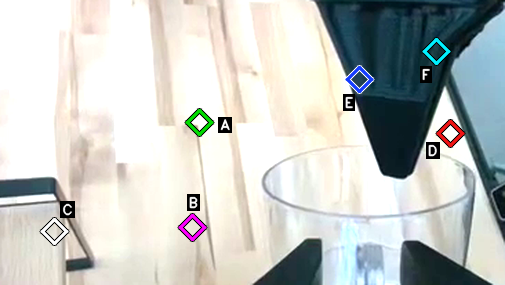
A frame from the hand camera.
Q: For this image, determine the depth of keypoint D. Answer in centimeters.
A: 59.2 cm
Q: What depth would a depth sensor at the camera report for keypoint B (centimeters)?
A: 47.1 cm
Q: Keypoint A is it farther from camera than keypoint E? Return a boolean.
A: true
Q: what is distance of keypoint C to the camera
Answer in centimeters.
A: 30.4 cm
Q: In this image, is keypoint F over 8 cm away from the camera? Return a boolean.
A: true
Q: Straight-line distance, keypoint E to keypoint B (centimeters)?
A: 34.3 cm
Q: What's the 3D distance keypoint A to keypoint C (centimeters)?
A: 25.5 cm
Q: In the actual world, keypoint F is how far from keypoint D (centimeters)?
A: 49.7 cm
